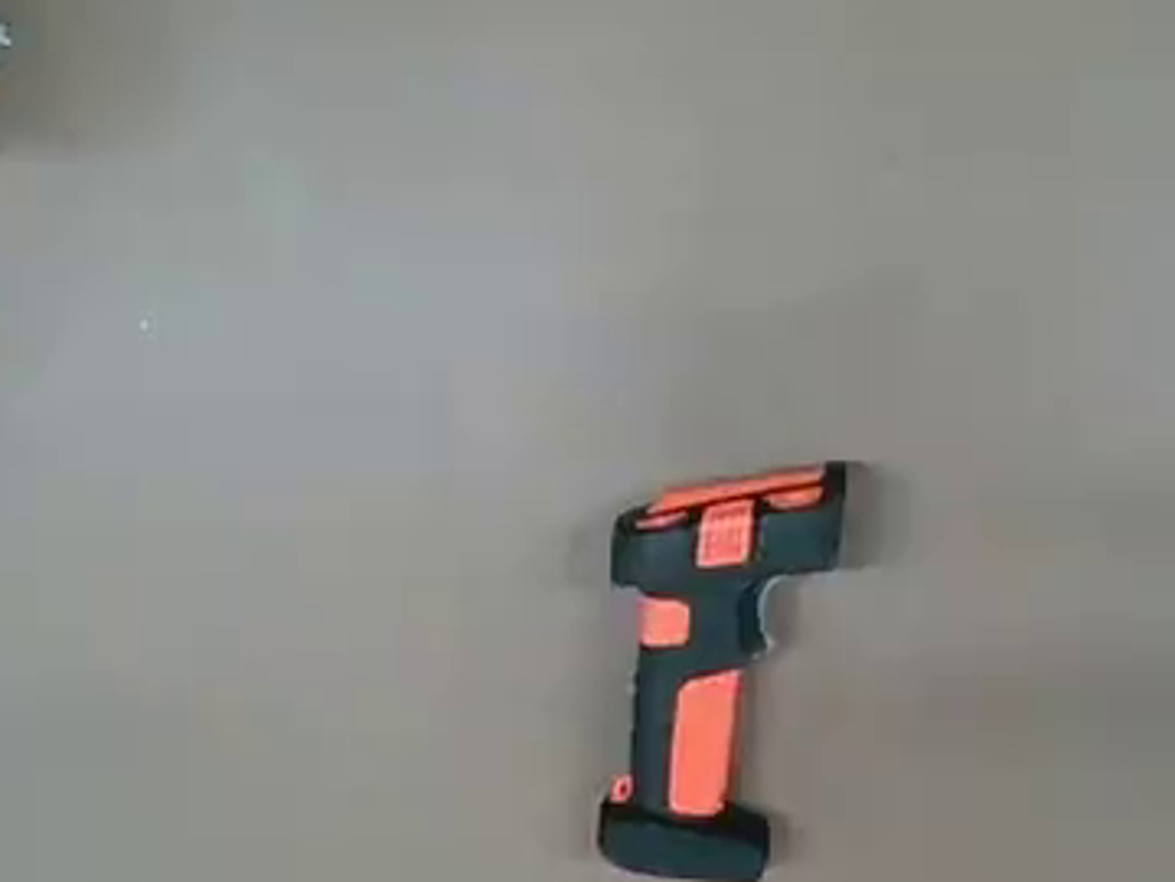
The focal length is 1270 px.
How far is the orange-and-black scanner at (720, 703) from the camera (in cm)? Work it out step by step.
True span: about 18.4 cm
Edges: (712, 881), (731, 477)
Span in pixels = sqrt((731 - 712)^2 + (881 - 477)^2) = 404 px
Depth = focal length * true span / span in pixels = 1270 * 18.4 / 404 = 57.8 cm
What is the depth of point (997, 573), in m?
0.58
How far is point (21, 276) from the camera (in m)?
0.58
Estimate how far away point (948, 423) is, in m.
0.57
